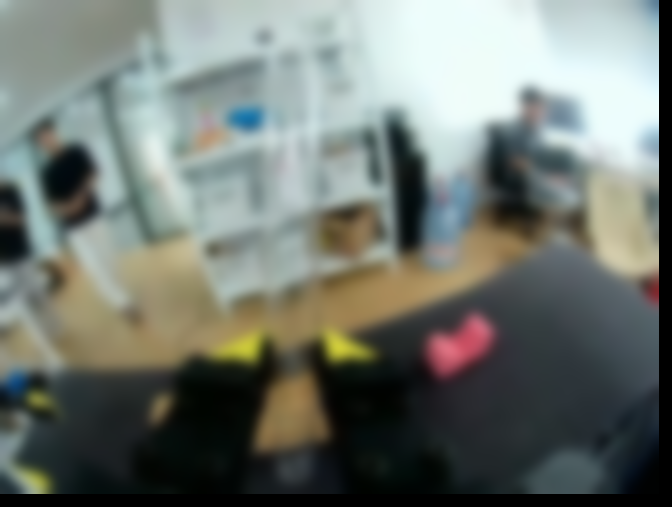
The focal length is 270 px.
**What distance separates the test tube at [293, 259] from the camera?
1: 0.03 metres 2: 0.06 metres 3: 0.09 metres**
3: 0.09 metres

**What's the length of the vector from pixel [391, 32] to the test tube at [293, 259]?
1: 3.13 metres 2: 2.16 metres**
2: 2.16 metres

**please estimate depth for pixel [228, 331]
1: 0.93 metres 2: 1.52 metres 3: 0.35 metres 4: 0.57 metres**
2: 1.52 metres

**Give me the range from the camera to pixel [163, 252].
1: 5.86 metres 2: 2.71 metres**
2: 2.71 metres

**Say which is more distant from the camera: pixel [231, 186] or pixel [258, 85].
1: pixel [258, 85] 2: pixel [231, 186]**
1: pixel [258, 85]

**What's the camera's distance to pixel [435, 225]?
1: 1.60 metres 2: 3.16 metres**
1: 1.60 metres

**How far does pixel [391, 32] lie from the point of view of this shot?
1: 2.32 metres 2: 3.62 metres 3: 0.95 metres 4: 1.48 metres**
4: 1.48 metres

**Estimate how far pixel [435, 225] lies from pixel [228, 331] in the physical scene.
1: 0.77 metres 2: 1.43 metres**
2: 1.43 metres

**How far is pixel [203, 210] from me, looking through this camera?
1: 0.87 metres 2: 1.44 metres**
2: 1.44 metres

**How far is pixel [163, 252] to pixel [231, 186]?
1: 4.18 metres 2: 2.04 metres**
2: 2.04 metres

